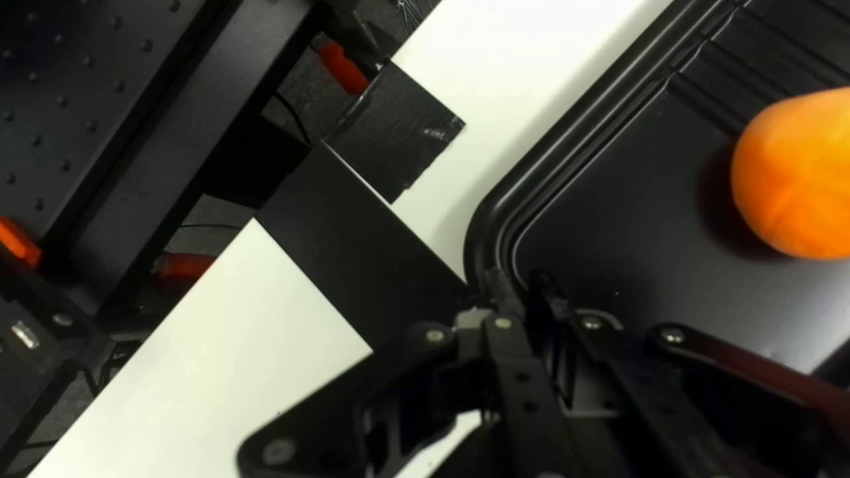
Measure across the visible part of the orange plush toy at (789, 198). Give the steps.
Real size ≈ 5.4 cm
Opposite edges: (789, 98), (789, 255)
Apparent size = 255 - 98 = 157 px
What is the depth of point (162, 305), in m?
0.272
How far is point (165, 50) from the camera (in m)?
0.253
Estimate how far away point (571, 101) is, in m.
0.208
